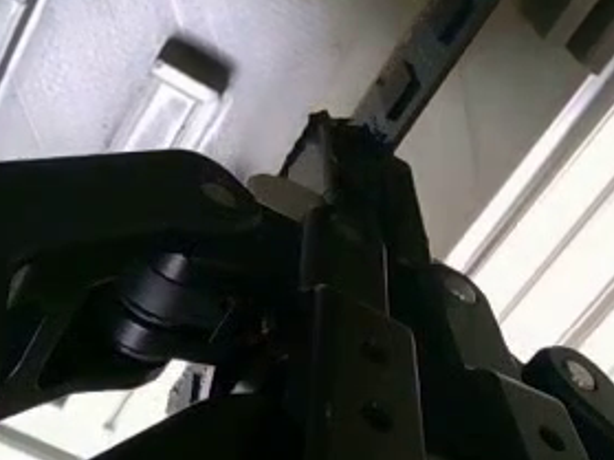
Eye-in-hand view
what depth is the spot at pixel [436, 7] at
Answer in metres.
0.152 metres.

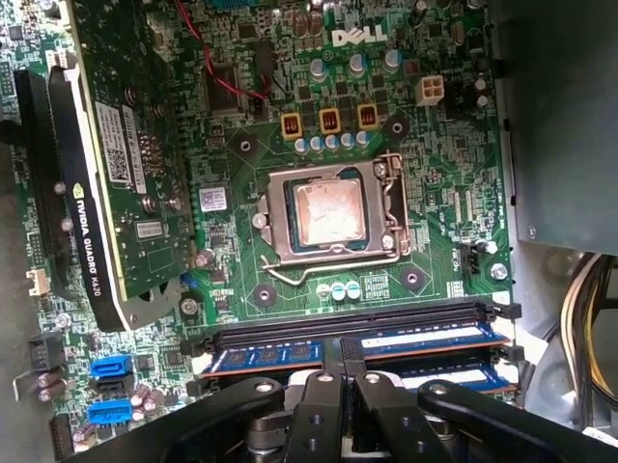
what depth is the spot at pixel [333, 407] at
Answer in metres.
0.097 metres.

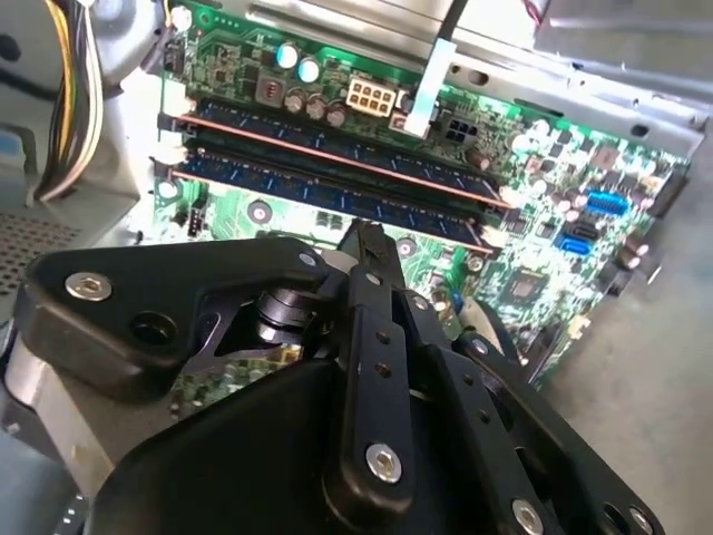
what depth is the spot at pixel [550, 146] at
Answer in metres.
0.203 metres.

